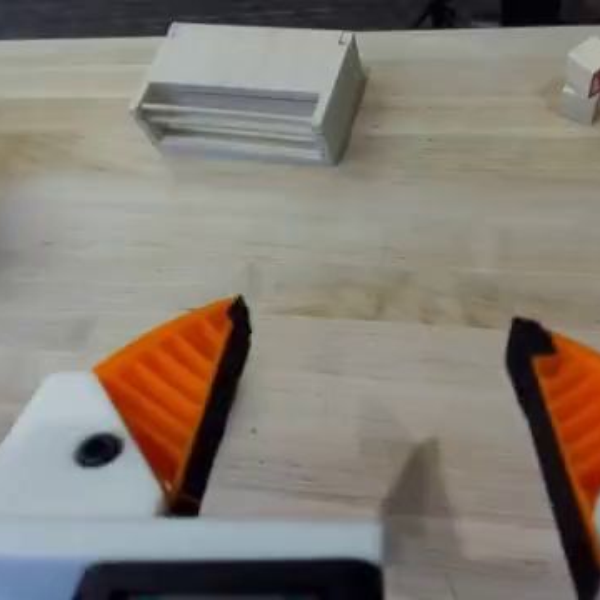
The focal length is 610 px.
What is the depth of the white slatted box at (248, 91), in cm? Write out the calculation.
Real span ≈ 19.5 cm
Edge pixels: (145, 84), (360, 99)
Apparent span = √((360 − 145)² + (99 − 84)²) = 216 px
Depth = focal length × real span ÷ apparent span = 610 × 19.5 ÷ 216 = 55.1 cm
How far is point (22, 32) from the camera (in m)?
2.161
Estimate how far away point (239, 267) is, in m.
0.514
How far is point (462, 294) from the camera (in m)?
0.472
